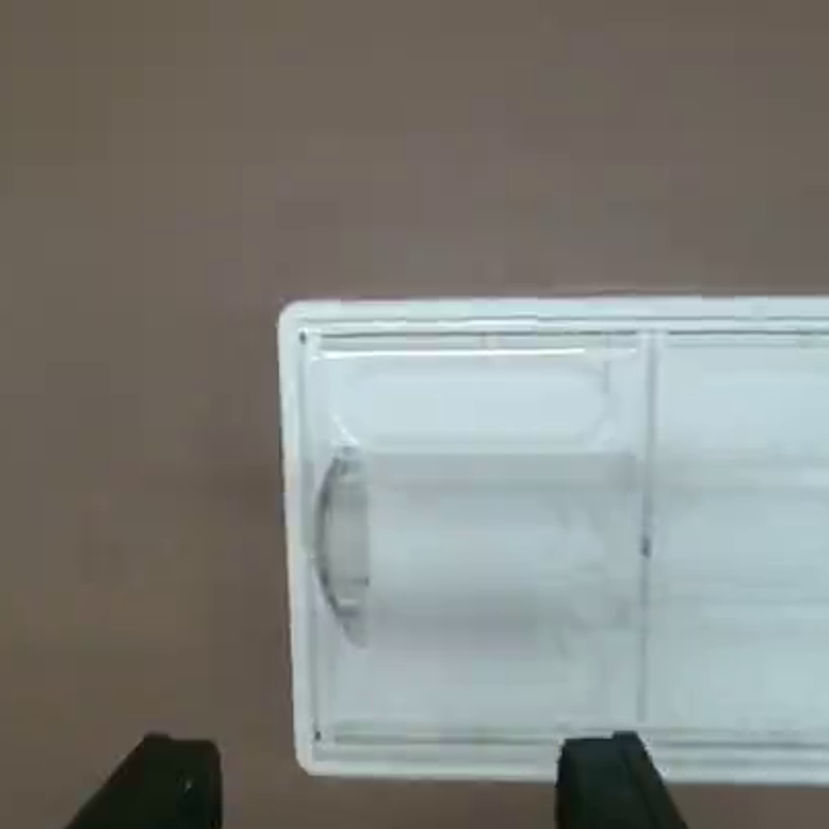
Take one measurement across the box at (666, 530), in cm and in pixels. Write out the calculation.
Physical size ≈ 28.1 cm
Edge pixels: (666, 298), (666, 776)
Size in pixels = 776 - 298 = 478 px
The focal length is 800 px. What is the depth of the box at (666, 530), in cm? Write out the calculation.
Distance = focal length * physical size / size in pixels = 800 * 28.1 / 478 = 47.0 cm
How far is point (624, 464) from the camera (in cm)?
45.1
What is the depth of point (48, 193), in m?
0.461
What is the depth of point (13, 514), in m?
0.492
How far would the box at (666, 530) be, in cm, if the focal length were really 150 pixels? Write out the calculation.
Distance = focal length * physical size / size in pixels = 150 * 28.1 / 478 = 8.8 cm
